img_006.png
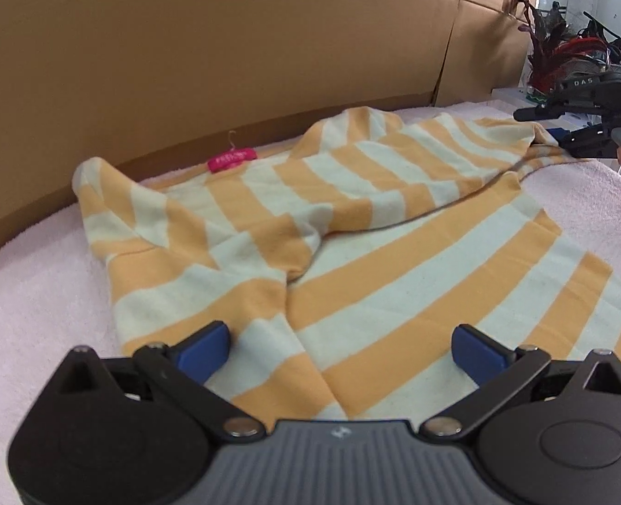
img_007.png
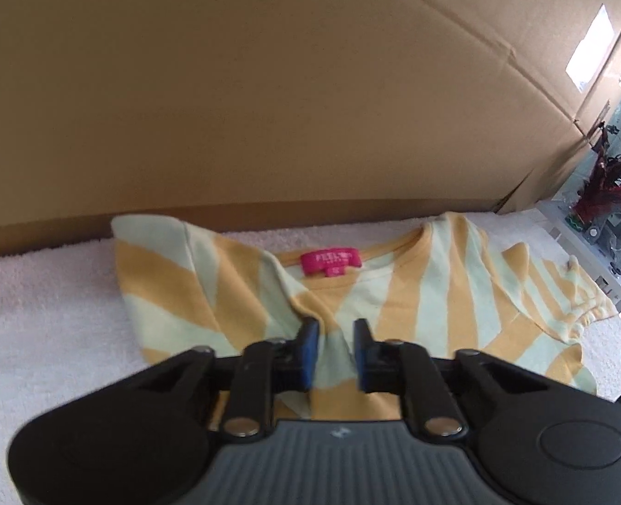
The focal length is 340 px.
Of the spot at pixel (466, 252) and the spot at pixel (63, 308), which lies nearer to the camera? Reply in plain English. Of the spot at pixel (63, 308) and the spot at pixel (466, 252), the one nearer the lens is the spot at pixel (63, 308).
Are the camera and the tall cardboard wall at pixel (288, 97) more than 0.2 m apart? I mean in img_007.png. nope
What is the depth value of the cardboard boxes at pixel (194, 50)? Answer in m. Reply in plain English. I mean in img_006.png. From where the picture was taken, the cardboard boxes at pixel (194, 50) are about 0.214 m away.
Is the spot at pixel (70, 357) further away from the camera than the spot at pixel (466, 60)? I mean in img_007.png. nope
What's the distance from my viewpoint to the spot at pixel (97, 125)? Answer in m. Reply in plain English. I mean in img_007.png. The camera depth at the spot at pixel (97, 125) is 0.106 m.
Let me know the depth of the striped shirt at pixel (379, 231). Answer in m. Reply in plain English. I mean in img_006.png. The range from the camera to the striped shirt at pixel (379, 231) is 0.198 m.
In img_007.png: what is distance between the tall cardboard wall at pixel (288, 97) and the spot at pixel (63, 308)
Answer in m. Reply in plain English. The straight-line distance between the tall cardboard wall at pixel (288, 97) and the spot at pixel (63, 308) is 0.136 m.
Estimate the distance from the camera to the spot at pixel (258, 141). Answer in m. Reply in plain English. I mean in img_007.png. The camera sees the spot at pixel (258, 141) at a depth of 0.152 m.
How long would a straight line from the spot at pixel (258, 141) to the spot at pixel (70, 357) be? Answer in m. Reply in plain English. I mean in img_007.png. As the crow flies, the spot at pixel (258, 141) to the spot at pixel (70, 357) is 0.126 m.
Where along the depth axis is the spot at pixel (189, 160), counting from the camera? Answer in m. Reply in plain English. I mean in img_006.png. The estimated depth of the spot at pixel (189, 160) from the camera is 0.270 m.
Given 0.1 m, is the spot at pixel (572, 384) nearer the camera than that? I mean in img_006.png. yep
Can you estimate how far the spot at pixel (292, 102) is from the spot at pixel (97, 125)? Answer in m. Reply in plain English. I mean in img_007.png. The vector from the spot at pixel (97, 125) to the spot at pixel (292, 102) has a length of 0.083 m.
